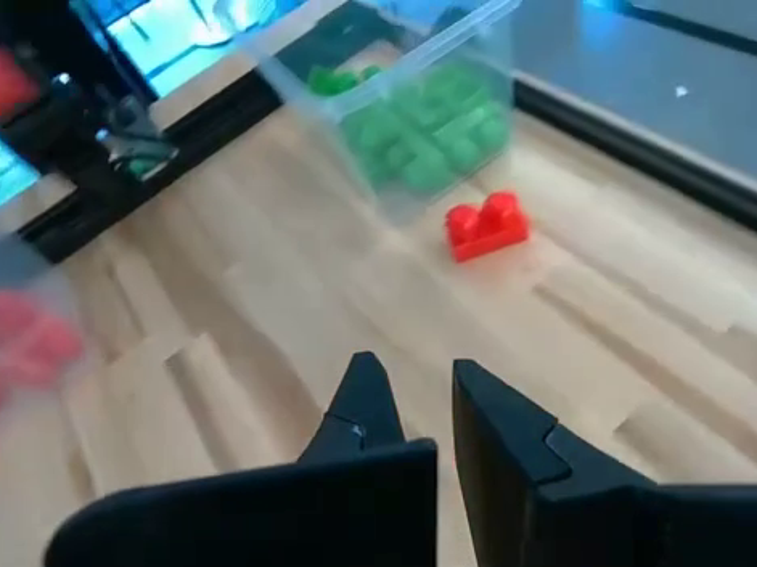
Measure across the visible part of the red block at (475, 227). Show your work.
Actual span: about 5.8 cm
Edge pixels: (449, 237), (521, 212)
Span in pixels = sqrt((521 - 449)^2 + (237 - 212)^2) = 76 px
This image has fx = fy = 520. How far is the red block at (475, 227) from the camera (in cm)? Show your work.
Depth = focal length * actual span / span in pixels = 520 * 5.8 / 76 = 39.7 cm
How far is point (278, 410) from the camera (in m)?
0.399
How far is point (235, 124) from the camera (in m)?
0.610
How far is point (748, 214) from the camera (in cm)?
37.3
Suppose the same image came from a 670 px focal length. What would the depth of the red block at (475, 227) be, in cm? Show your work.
Depth = focal length * actual span / span in pixels = 670 * 5.8 / 76 = 51.1 cm
